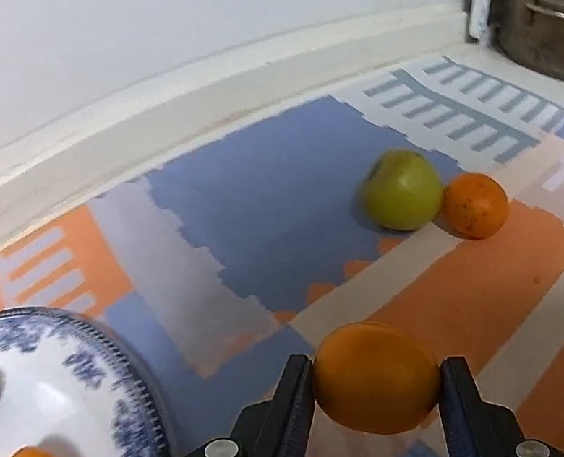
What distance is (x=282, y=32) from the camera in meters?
0.395

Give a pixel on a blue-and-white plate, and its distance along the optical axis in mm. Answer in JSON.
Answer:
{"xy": [92, 365], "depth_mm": 200}

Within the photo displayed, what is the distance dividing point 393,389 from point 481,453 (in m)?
0.034

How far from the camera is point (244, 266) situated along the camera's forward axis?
0.834 ft

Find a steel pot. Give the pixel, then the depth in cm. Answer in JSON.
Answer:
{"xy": [561, 37], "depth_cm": 41.0}

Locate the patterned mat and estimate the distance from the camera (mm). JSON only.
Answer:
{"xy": [525, 271], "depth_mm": 227}

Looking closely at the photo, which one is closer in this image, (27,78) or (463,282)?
(463,282)

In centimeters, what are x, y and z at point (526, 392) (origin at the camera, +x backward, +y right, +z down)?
(-17.2, 11.0, 7.6)

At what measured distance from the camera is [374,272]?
0.241m

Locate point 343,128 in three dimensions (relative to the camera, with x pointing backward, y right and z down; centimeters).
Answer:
(-36.3, 4.9, -8.3)

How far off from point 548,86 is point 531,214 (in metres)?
0.270

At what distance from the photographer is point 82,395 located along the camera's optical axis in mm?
191

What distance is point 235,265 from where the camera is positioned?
255 millimetres

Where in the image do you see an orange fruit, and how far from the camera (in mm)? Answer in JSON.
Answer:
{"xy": [378, 387], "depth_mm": 106}

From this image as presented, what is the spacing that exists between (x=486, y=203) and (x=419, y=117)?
0.161 meters

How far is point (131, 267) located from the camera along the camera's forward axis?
0.262 m

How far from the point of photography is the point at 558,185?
286 millimetres

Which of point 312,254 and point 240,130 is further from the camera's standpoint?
point 240,130

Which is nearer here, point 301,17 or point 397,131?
point 397,131

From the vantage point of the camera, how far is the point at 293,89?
0.415 meters

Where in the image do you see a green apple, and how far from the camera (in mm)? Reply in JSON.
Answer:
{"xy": [402, 188], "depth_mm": 238}

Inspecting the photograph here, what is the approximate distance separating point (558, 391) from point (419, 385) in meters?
0.117
